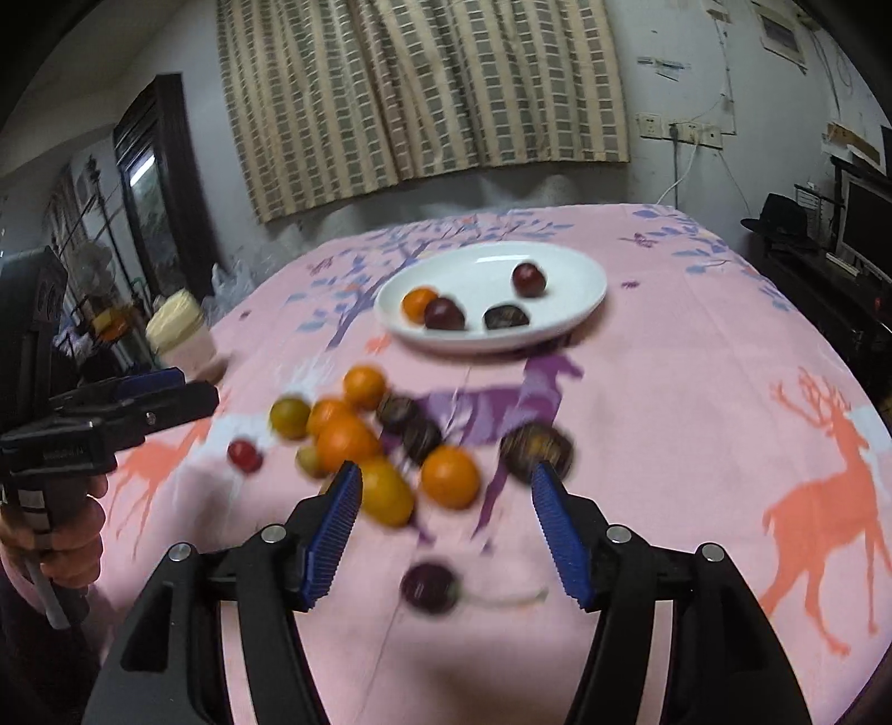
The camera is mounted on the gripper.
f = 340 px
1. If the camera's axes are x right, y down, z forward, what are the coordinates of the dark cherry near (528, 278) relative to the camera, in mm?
(86, -111, 355)
